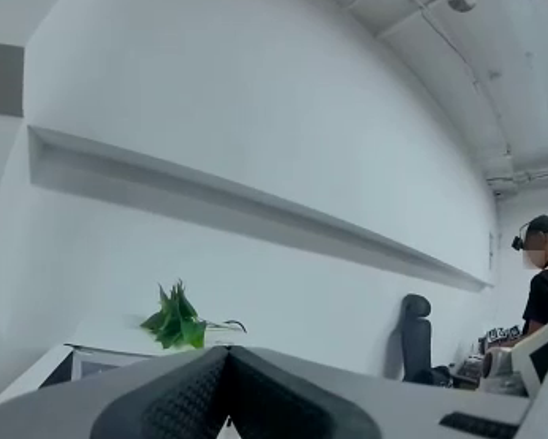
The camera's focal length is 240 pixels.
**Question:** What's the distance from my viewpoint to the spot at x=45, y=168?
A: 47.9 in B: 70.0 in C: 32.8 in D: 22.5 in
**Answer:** D

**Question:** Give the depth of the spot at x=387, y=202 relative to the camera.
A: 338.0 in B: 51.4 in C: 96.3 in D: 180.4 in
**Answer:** B

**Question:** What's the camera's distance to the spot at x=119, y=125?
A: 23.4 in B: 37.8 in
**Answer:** A

